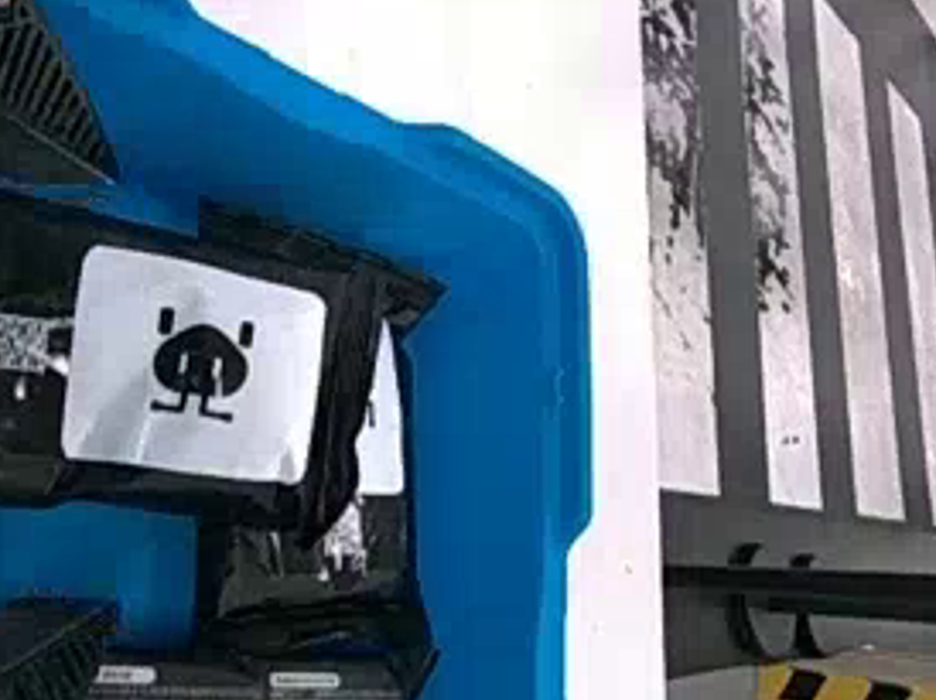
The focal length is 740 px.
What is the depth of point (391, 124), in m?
0.223
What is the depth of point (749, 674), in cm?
197.3
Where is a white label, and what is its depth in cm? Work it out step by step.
Position in the image: (196, 336)
Opposite edges: (74, 350), (318, 381)
Size in the image = sqrt((318 - 74)^2 + (381 - 350)^2) = 246 px
True size ≈ 6.5 cm
Depth = focal length * true size / size in the image = 740 * 6.5 / 246 = 19.6 cm
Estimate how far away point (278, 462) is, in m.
0.204
